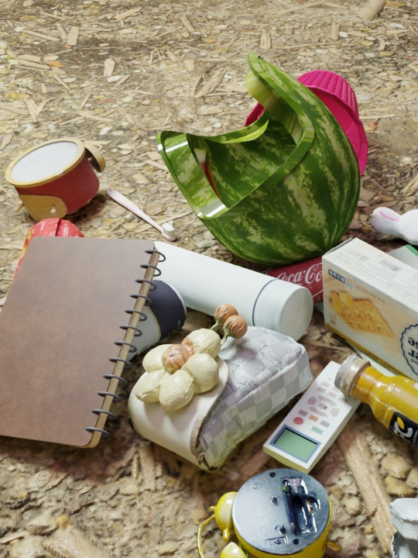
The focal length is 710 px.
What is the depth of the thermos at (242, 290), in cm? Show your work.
Edges: (158, 268), (311, 317)
Physical size across the view ≈ 18.9 cm
Apparent size = sqrt((311 - 158)^2 + (317 - 268)^2) = 161 px
Distance = focal length * physical size / apparent size = 710 * 18.9 / 161 = 83.3 cm
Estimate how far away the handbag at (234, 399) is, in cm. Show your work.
Edges: (133, 386), (308, 386)
Physical size across the view ≈ 17.2 cm
Apparent size = 308 - 133 = 175 px
Distance = focal length * physical size / apparent size = 710 * 17.2 / 175 = 69.8 cm
